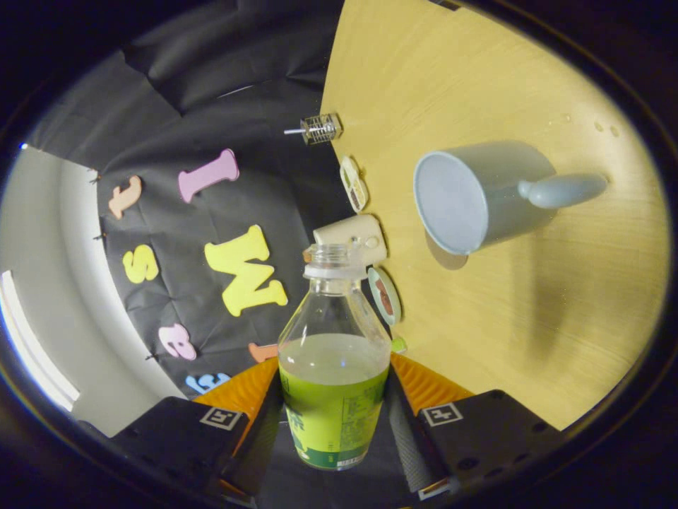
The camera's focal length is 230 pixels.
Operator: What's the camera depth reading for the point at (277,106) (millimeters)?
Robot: 686
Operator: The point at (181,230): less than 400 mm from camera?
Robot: No
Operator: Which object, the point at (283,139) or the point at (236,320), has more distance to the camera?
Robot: point at (236,320)
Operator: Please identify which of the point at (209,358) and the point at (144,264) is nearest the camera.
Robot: point at (144,264)
